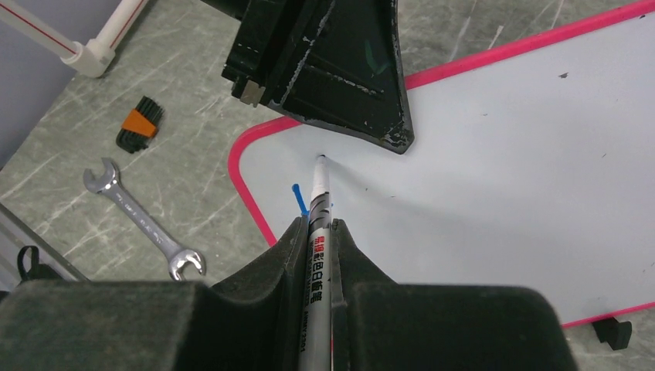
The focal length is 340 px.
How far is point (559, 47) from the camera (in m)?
0.163
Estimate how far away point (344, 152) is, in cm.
18.5
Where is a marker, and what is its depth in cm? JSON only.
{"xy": [319, 328], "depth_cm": 9.1}
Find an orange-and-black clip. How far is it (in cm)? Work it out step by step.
Pixel: (137, 133)
Edges: (125, 149), (155, 103)
Apparent size = sqrt((155 - 125)**2 + (149 - 103)**2) = 55 px
True size ~ 7.5 cm
Distance from the camera = focal length * true size / apparent size = 340 * 7.5 / 55 = 46.4 cm
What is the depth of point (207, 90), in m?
0.454
